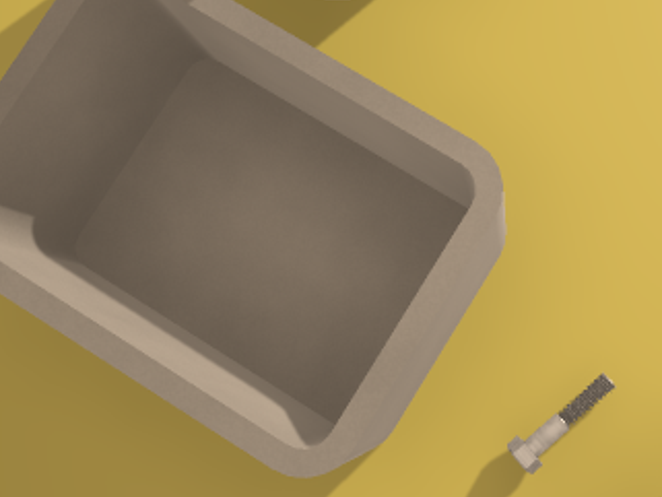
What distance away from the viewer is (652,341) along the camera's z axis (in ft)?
0.681

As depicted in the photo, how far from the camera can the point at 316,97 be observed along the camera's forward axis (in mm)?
207

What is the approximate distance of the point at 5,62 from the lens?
269 millimetres

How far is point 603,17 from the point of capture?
22.6cm

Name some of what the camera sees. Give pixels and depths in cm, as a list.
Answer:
- bolt [557, 425]: 20.3 cm
- bin [221, 213]: 24.1 cm

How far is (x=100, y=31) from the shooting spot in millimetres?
212
